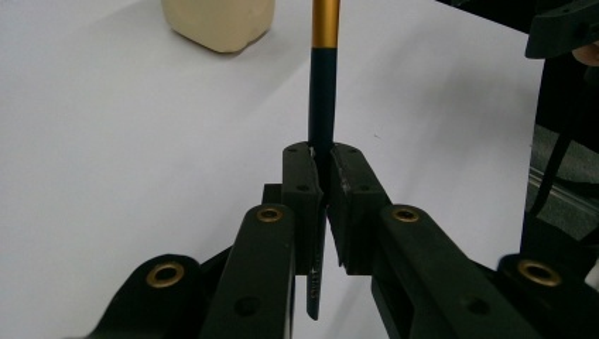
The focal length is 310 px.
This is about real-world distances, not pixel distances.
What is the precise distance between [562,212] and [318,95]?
1391 millimetres

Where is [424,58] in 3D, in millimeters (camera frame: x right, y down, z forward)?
(133, -118, 324)

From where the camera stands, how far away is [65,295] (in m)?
0.151

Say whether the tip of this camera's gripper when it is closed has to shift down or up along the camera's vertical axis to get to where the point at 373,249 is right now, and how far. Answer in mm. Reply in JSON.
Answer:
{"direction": "down", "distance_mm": 19}

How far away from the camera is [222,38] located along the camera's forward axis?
0.260m

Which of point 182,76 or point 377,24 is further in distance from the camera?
point 377,24

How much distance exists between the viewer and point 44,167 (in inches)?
7.41

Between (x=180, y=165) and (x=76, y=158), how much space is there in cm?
6.4

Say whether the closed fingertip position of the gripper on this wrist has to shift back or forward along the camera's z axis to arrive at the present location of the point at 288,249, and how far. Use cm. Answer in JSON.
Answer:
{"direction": "back", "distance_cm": 5.1}

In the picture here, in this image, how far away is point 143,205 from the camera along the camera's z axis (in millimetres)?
184

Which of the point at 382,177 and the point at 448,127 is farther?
the point at 448,127

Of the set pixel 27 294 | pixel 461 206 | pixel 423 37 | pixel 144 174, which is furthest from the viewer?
pixel 423 37

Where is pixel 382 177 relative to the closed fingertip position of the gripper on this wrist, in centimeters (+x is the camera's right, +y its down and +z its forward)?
(5.1, 0.4, 11.4)

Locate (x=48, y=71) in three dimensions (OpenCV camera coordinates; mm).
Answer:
(-193, -76, 234)

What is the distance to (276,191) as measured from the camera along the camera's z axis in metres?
0.093

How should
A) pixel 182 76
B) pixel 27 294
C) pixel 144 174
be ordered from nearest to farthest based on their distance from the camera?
pixel 27 294, pixel 144 174, pixel 182 76

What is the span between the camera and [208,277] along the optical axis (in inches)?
2.59

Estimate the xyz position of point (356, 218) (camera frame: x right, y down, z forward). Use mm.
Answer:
(14, 12, 77)

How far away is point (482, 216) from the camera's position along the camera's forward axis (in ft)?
0.718

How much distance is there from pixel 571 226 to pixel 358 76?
3.984 feet

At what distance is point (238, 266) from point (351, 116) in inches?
8.55

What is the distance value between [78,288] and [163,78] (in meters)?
0.165

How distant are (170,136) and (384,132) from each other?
0.546ft

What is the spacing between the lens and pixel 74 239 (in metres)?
0.167

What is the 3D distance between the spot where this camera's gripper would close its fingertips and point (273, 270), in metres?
0.060

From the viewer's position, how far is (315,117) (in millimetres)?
89
